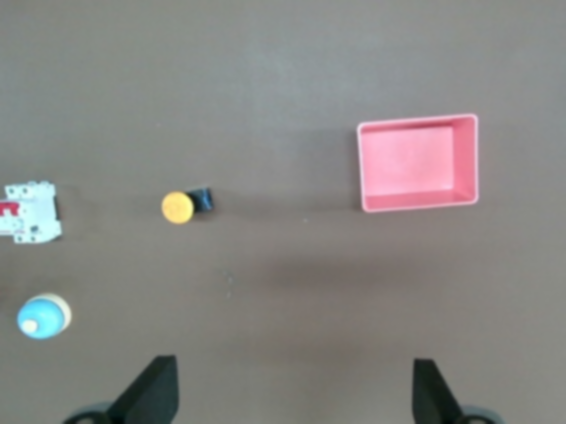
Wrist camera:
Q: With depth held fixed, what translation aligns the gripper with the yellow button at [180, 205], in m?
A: 0.163 m to the left, then 0.043 m up
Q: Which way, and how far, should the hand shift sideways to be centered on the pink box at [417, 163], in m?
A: 0.142 m to the right
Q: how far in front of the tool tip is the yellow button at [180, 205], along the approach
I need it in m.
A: 0.334 m
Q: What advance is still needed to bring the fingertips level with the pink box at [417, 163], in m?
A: 0.404 m
